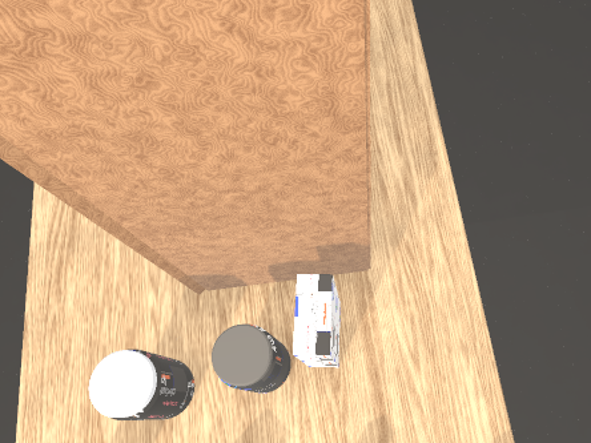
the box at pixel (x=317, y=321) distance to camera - 23.0 in
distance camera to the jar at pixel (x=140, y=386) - 24.0 in
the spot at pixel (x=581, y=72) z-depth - 66.5 in
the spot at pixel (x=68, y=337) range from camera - 31.3 in
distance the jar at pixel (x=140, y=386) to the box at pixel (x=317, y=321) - 8.2 in
